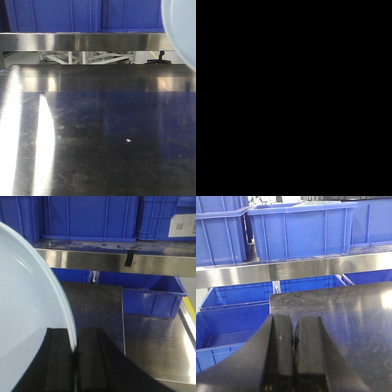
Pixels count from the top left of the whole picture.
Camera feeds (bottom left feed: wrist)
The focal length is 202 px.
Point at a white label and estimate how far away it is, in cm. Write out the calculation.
Position in the image: (185, 226)
Endpoints: (185, 214), (186, 236)
Apparent size = sqrt((186 - 185)**2 + (236 - 214)**2) = 22 px
Real size ~ 7.6 cm
Depth = focal length * real size / apparent size = 202 * 7.6 / 22 = 69.8 cm
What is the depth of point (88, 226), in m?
0.733
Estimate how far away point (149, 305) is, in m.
1.119
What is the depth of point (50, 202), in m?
0.717
